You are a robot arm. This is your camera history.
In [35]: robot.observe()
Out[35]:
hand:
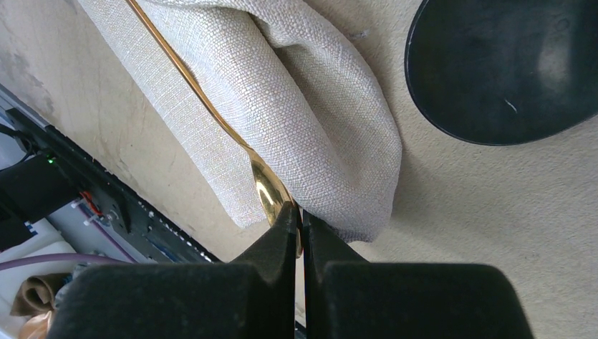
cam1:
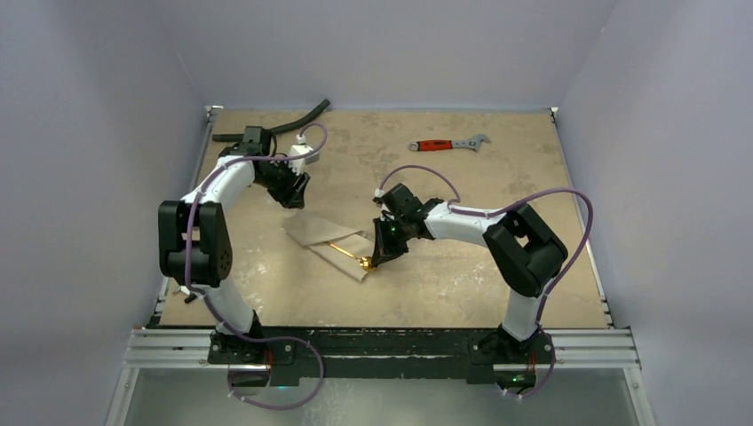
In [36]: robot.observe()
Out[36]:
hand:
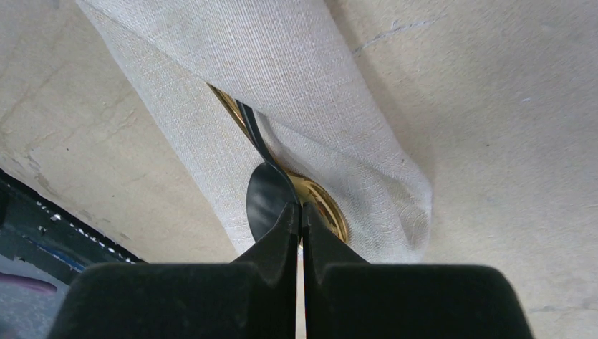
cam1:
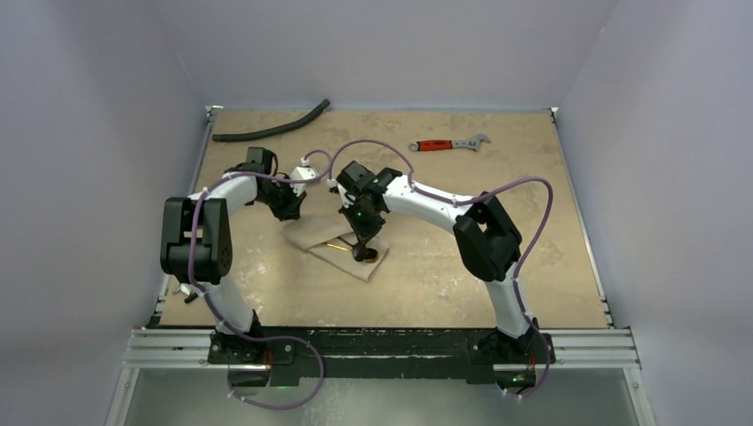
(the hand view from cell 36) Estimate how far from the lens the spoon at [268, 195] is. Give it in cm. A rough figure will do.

16

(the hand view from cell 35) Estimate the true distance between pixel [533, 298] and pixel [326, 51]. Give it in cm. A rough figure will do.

12

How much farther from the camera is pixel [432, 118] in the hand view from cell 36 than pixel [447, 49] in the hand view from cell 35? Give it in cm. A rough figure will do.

7

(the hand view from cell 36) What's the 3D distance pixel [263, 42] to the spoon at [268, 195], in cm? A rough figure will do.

8

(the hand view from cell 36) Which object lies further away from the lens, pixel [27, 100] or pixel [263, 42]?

pixel [27, 100]

